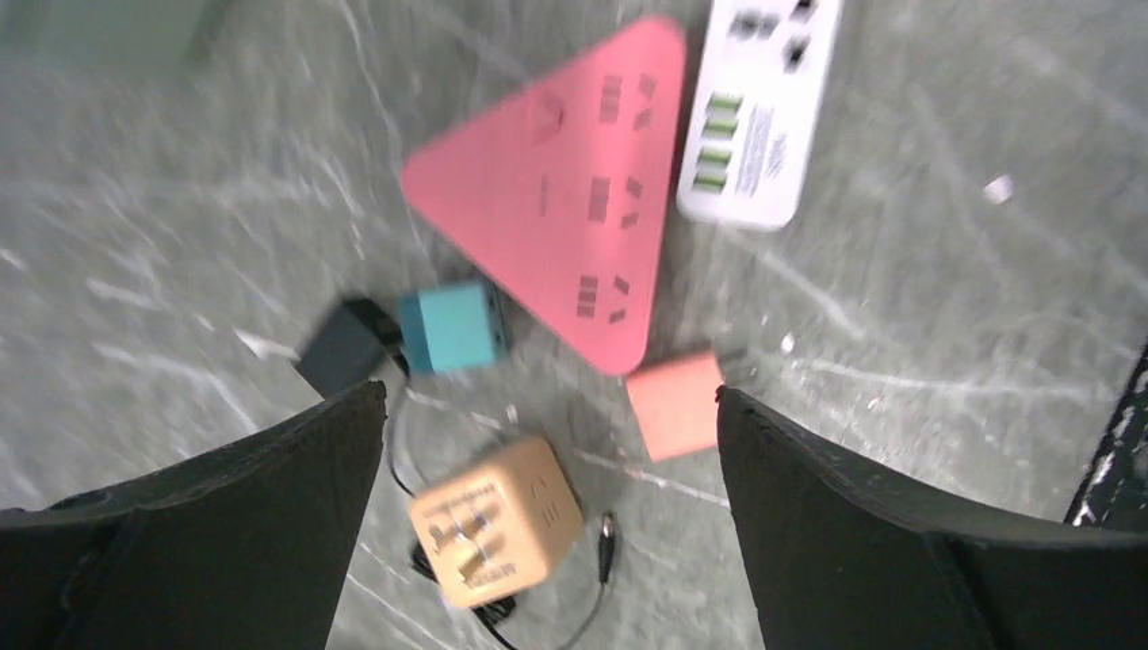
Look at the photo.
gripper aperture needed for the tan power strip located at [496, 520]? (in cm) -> 7.4 cm.
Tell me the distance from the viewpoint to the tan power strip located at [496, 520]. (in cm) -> 25.4 cm.
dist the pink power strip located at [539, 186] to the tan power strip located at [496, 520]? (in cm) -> 14.6 cm.
